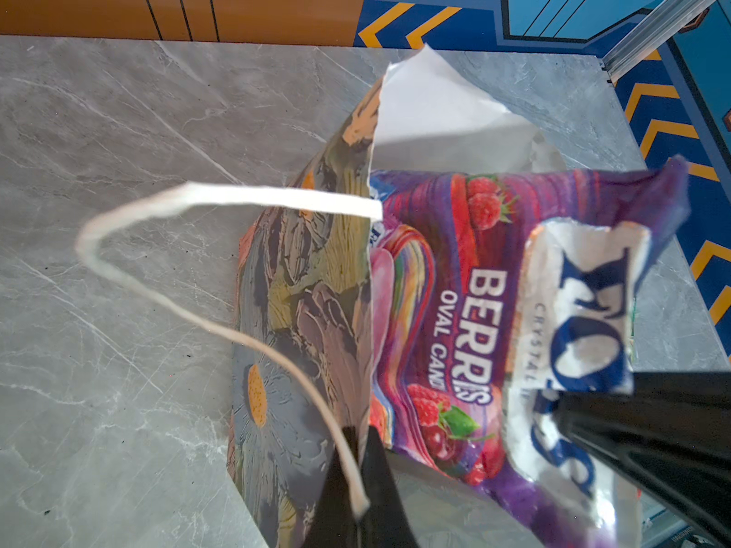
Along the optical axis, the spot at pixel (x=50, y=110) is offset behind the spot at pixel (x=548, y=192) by 24.2 cm.
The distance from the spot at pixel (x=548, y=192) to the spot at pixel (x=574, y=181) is 0.9 cm.
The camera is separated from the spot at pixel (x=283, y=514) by 15.2 cm.
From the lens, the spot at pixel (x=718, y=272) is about 58.7 cm away.
